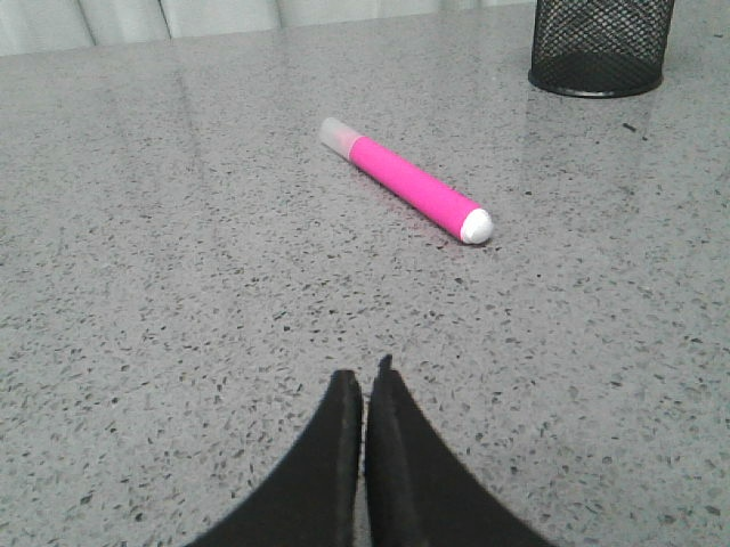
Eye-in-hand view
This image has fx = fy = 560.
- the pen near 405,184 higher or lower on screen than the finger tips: higher
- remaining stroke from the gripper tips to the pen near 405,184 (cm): 15.4
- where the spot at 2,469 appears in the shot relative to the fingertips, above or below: below
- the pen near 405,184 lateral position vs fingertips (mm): right: 21
